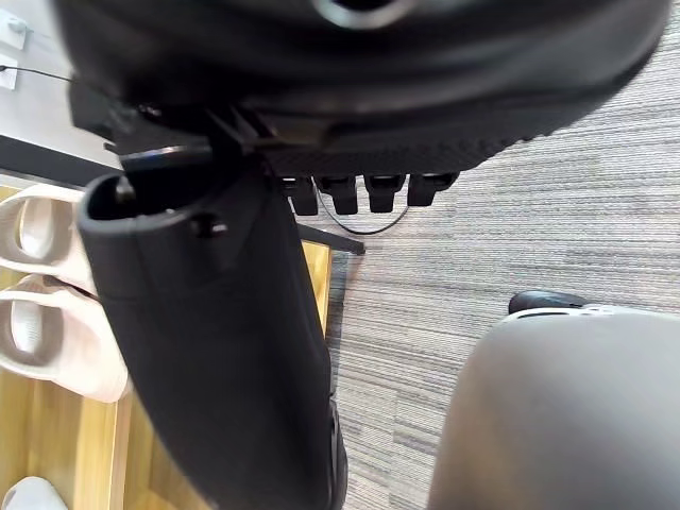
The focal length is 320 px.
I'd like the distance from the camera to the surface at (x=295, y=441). 0.065 metres
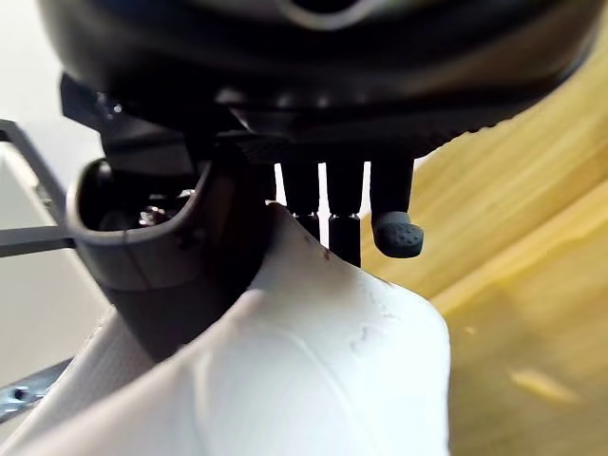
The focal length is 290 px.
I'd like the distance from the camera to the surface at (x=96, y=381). 0.052 metres
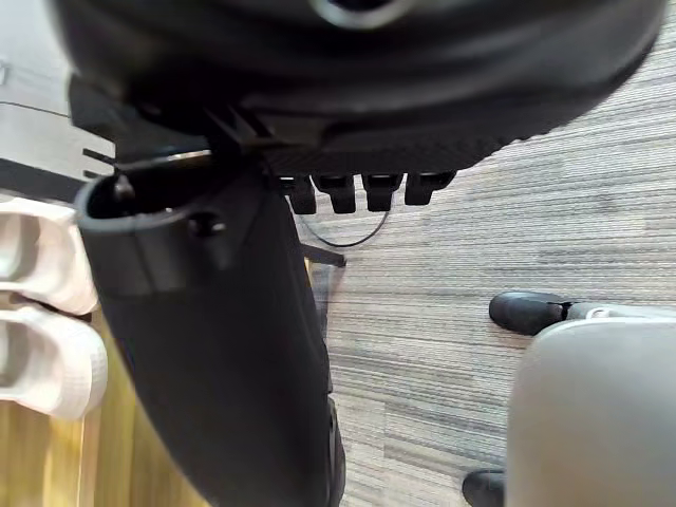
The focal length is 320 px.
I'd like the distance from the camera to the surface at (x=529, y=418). 0.120 metres
